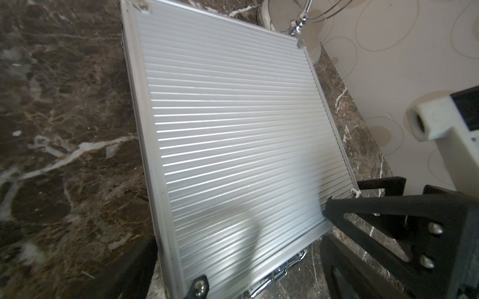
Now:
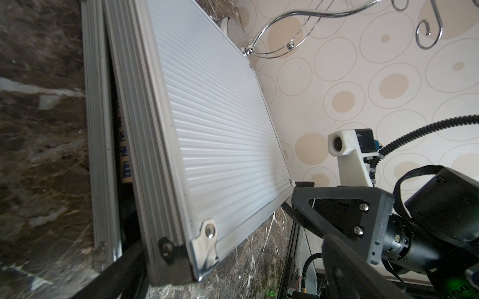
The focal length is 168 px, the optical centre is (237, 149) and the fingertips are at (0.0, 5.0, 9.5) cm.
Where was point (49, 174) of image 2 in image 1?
[117, 208]
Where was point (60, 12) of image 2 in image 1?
[113, 76]
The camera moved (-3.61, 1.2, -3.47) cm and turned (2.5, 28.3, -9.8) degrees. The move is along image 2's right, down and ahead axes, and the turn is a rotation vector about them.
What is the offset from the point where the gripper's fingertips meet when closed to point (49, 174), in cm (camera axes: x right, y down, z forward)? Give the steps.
Match in image 1: (117, 208)
Lens distortion: small
With the camera's turn undone = (117, 208) rotated by (-2.5, -28.3, 9.8) degrees = (-136, 221)
Disparity in x = -136 − 49 = -185 px
Pixels from centre = -136 − 237 = -373 px
Depth = (focal length × move right − pixels from centre × move ahead) / disparity = (168 × (-3.61) − (-373) × (-3.47)) / (-185) = (-606.48 − 1294.31) / (-185) = -1900.79 / (-185) = 10.3 cm
Right of the camera = (x − centre x) × depth / focal length = (49 − 237) × 10.3 / 168 = -11.5 cm
Down from the camera = (y − centre y) × depth / focal length = (174 − 149) × 10.3 / 168 = 1.5 cm
Offset = (right, down, depth) − fingertips = (-11.5, 1.5, 10.3) − (0.0, 5.0, 9.5) = (-11.5, -3.5, 0.8) cm
Between the fingers? no
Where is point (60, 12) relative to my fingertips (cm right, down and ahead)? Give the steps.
Match in image 1: (113, 76)
Lens distortion: small
With the camera's turn undone = (113, 76) rotated by (-2.5, -28.3, 9.8) degrees = (-72, -15)
Disparity in x = -72 − 60 = -132 px
Pixels from centre = -72 − 237 = -309 px
Depth = (focal length × move right − pixels from centre × move ahead) / disparity = (168 × (-3.61) − (-309) × (-3.47)) / (-132) = (-606.48 − 1072.23) / (-132) = -1678.71 / (-132) = 12.7 cm
Right of the camera ≈ -13.4 cm
Down from the camera ≈ -9.8 cm
Offset = (right, down, depth) − fingertips = (-13.4, -9.8, 12.7) − (0.0, 5.0, 9.5) = (-13.4, -14.8, 3.2) cm
Between the fingers? no
